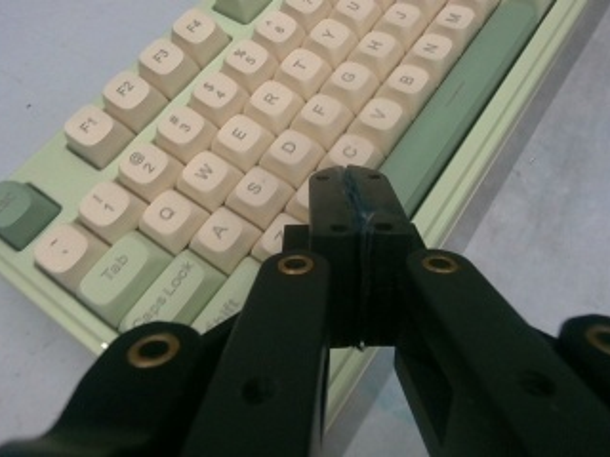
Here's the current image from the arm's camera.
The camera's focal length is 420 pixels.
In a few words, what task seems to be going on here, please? Pressing keys on a keyboard
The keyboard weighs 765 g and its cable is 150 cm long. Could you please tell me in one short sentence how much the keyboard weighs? The keyboard weighs 765 g.
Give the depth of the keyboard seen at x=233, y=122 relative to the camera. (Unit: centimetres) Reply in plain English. I'd say 15.0 centimeters.
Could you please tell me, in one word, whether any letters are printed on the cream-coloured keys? Yes
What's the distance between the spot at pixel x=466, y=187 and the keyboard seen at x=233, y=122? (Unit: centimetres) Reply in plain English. That's roughly 8.5 centimeters.
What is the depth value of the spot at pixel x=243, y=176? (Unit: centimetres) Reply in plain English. The camera is 14.6 centimeters from the spot at pixel x=243, y=176.
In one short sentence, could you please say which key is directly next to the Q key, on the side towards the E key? The W key is directly next to the Q key on that side.
